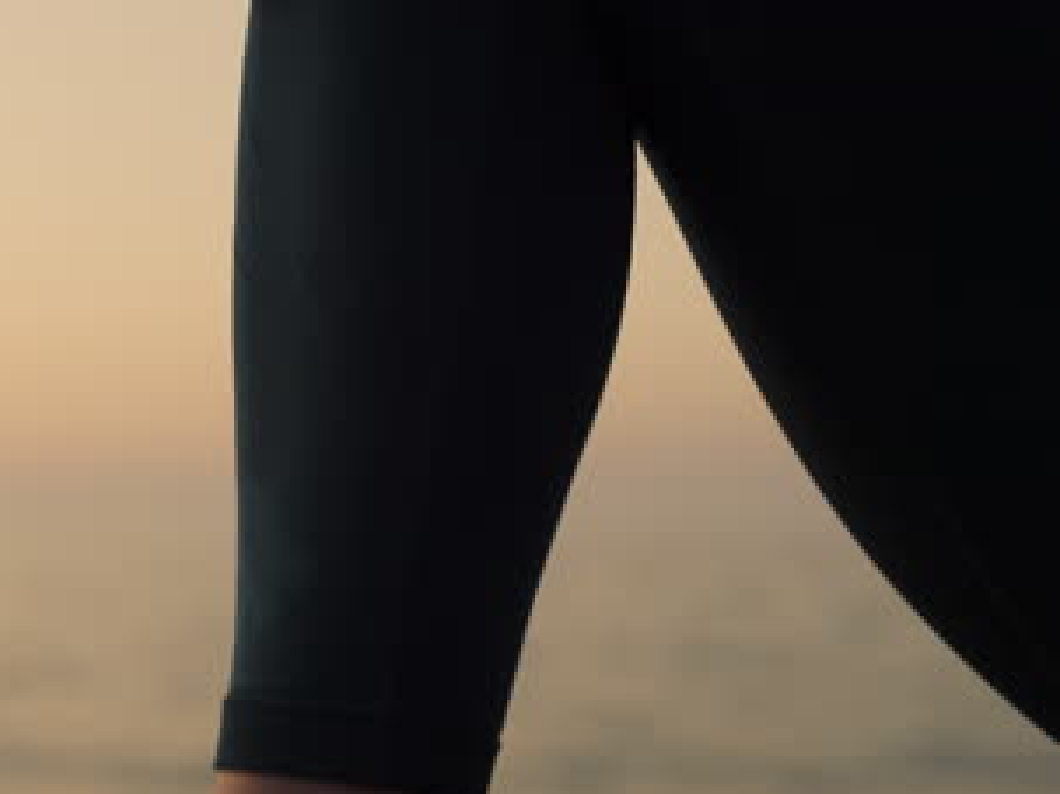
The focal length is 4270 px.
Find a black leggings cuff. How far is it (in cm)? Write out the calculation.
Pixel: (355, 750)
Opposite edges: (222, 729), (491, 774)
Size in the image = sqrt((491 - 222)^2 + (774 - 729)^2) = 273 px
Actual size: about 8.3 cm
Depth = focal length * actual size / size in the image = 4270 * 8.3 / 273 = 129.8 cm
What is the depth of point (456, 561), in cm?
129.4
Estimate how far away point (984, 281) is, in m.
1.315
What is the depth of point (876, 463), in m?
1.383
